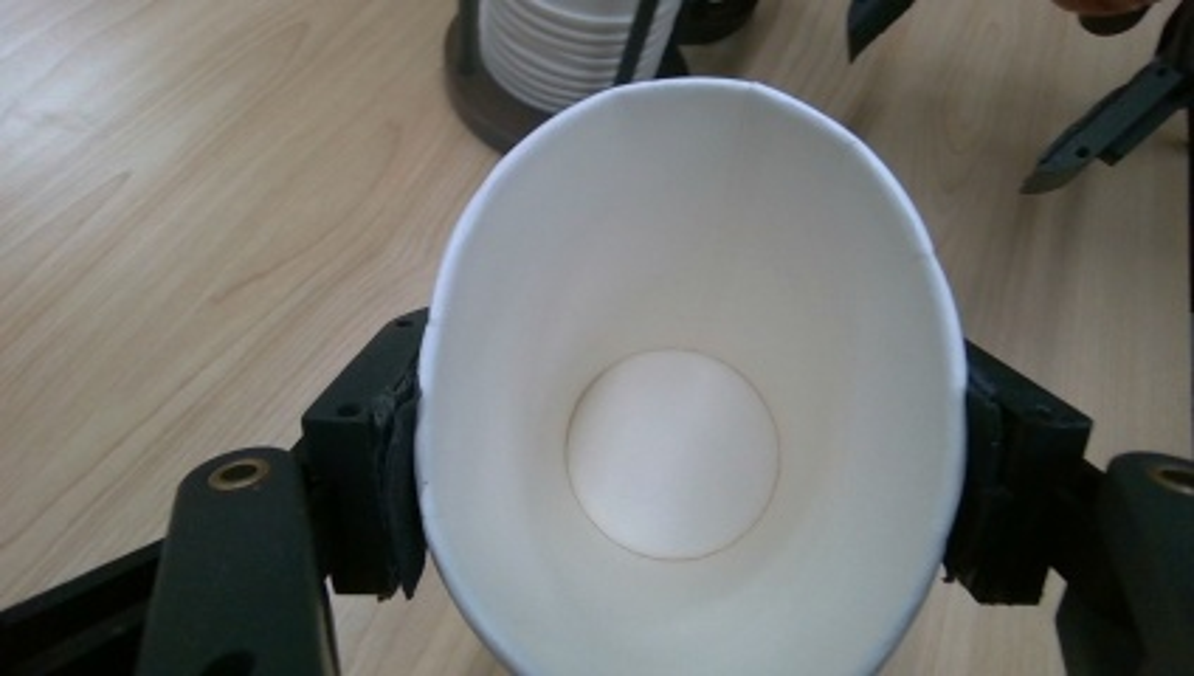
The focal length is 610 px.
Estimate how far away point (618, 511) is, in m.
0.13
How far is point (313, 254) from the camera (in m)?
0.21
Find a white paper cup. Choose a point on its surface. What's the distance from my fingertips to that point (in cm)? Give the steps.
Where the fingertips would meet: pixel (649, 378), depth ~ 11.4 cm
White paper cup: pixel (694, 361), depth ~ 13.9 cm
Forward = object depth - fingertip depth = 13.9 - 11.4 = 2.5 cm
Right of the fingertips ~ 1.2 cm
Down from the fingertips ~ -0.2 cm
Total distance = sqrt(forward**2 + right**2 + down**2) = sqrt(2.5**2 + 1.2**2 + (-0.2)**2) = 2.8 cm
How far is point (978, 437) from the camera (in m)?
0.07
